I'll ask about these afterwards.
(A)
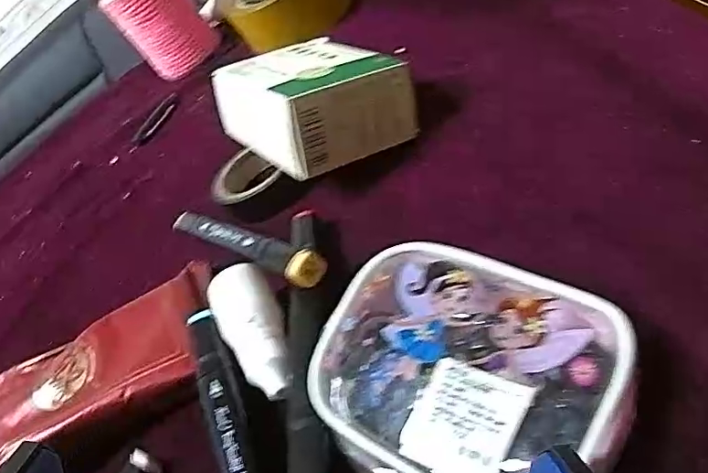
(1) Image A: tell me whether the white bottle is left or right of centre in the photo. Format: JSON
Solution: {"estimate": "left"}
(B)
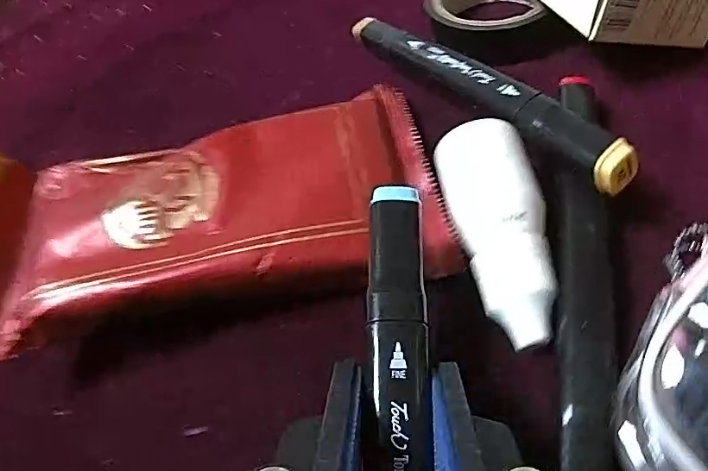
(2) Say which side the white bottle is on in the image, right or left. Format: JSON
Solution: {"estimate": "right"}
